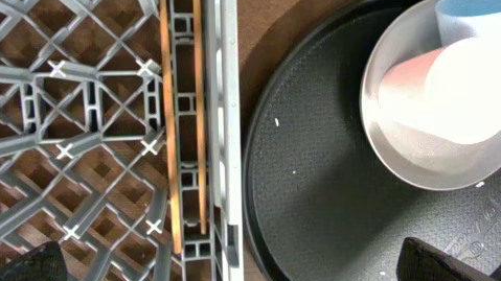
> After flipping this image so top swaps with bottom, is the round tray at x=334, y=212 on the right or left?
right
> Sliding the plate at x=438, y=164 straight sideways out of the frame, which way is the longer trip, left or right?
left
